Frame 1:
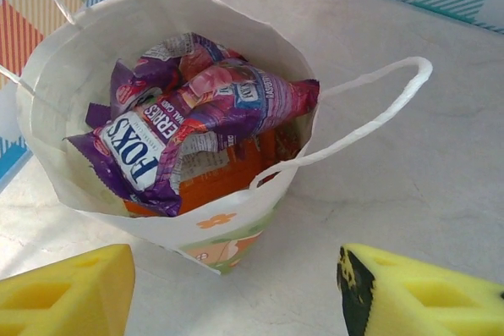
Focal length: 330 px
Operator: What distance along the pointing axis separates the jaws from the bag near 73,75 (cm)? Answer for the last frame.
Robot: Roughly 22.7 cm.
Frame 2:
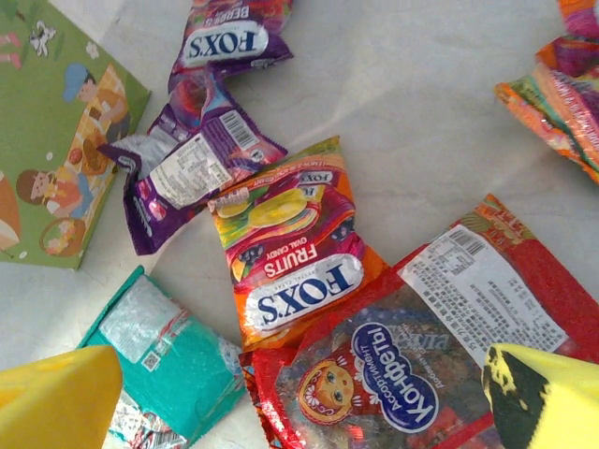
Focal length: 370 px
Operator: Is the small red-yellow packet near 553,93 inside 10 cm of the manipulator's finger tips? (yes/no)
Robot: No.
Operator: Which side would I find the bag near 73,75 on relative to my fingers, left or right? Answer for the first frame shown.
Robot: Left.
